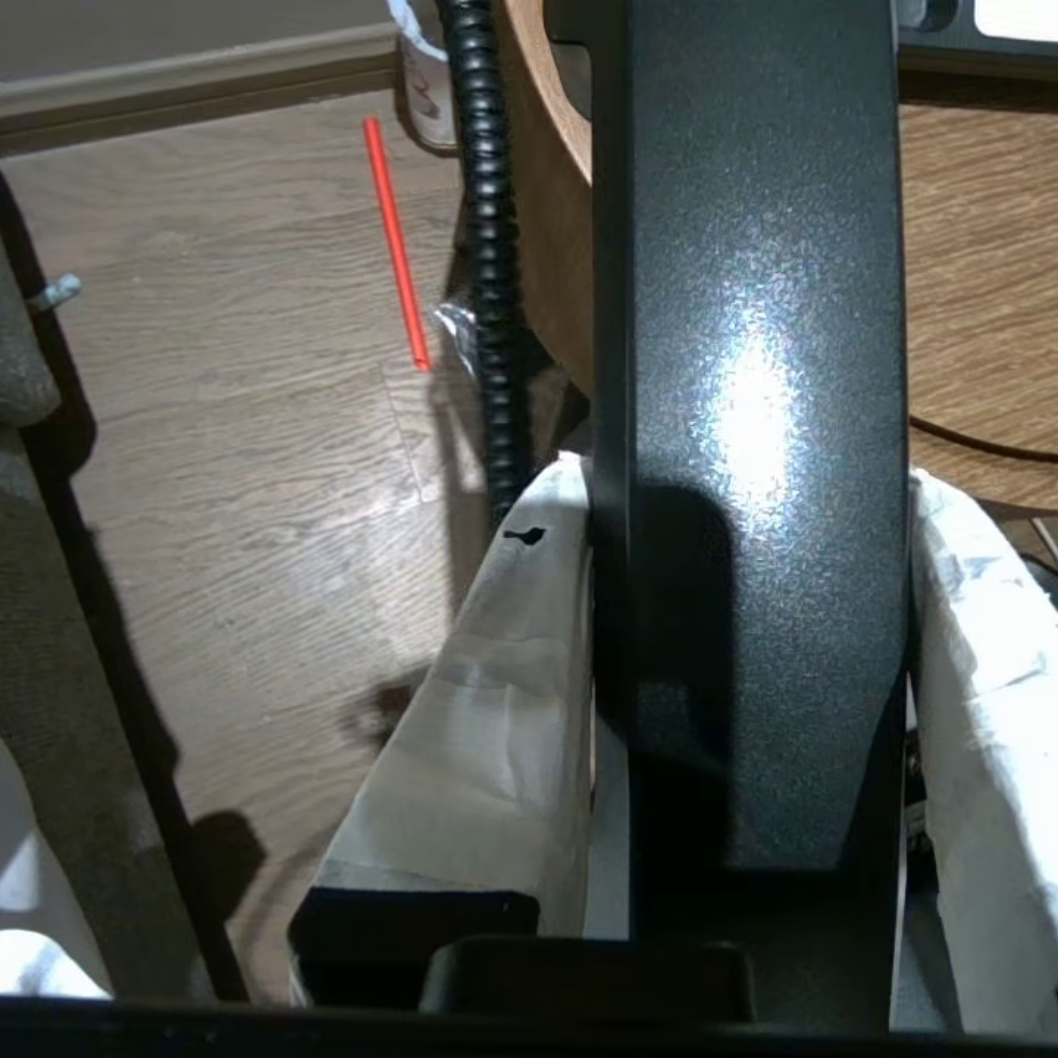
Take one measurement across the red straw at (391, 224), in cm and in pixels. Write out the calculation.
Real size ≈ 23.4 cm
Endpoints: (368, 118), (424, 370)
Apparent size = √((424 - 368)² + (370 - 118)²) = 258 px
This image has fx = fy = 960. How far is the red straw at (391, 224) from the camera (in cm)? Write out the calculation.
Depth = focal length × real size / apparent size = 960 × 23.4 / 258 = 87.1 cm
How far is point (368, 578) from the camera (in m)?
0.83
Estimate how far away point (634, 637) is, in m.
0.09
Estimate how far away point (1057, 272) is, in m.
0.32
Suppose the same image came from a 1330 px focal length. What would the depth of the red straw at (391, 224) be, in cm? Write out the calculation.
Depth = focal length × real size / apparent size = 1330 × 23.4 / 258 = 120.6 cm
